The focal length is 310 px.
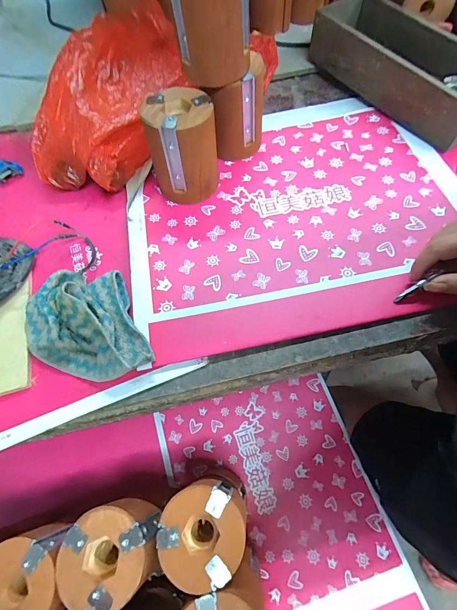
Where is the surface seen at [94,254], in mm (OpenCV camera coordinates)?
(-163, -61, 377)

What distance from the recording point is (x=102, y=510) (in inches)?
11.37

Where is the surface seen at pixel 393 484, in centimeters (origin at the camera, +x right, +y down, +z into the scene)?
(21.9, 23.8, 41.0)

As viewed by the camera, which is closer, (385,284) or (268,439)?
(385,284)

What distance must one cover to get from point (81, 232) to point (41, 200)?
0.096 metres

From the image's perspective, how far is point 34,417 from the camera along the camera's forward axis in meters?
0.295

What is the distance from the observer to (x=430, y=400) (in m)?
0.747

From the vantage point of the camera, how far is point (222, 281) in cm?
34.3

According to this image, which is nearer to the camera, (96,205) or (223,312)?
(223,312)

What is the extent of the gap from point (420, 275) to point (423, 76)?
28.1cm

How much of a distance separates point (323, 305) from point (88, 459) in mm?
426

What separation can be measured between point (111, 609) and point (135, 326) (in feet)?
0.775

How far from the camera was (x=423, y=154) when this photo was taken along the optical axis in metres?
0.421

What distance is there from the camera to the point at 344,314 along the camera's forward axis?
0.317 metres

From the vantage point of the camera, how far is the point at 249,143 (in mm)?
427

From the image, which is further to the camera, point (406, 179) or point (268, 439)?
point (268, 439)

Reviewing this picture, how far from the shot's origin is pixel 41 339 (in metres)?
0.308

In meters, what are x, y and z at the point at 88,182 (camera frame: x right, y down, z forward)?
(-0.191, -0.167, 0.423)

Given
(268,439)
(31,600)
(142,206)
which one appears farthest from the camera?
(268,439)

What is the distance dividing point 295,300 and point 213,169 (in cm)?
19.5

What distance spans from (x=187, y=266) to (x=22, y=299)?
7.36 inches

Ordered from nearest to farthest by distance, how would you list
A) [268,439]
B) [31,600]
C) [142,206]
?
[31,600] → [142,206] → [268,439]

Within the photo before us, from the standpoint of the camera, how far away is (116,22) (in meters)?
0.428
